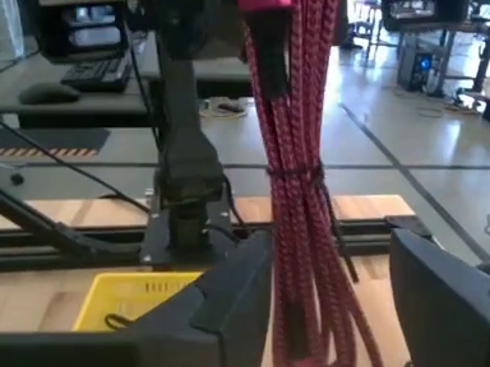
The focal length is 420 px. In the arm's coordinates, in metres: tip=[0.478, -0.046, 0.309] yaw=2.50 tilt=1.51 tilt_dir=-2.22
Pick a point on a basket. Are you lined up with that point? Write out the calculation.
Basket: pixel (124, 295)
Going straight down, the gripper lands at: (328, 285)
Gap right in the image ≈ -0.181 m
Gap up in the image ≈ 0.283 m (as if seen from straight overhead; perspective puts the point's pixel below the landing spot)
Image right, in the arm's axes = (cos(yaw), sin(yaw)) = (cos(2.50), sin(2.50)) = (-0.801, 0.598)
Image up, in the arm's axes = (-sin(yaw), cos(yaw)) = (-0.598, -0.801)
Move = gap right × image right + gap up × image up = -0.181 × (-0.801, 0.598) + 0.283 × (-0.598, -0.801) = (-0.024, -0.335) m
Target = tip + move = (0.478, -0.046) + (-0.024, -0.335) = (0.454, -0.381) m
Length of the move = √((-0.024)² + (-0.335)²) = 0.336 m
Lined up (within 0.02 m)? 0.336 ≥ 0.02, so no
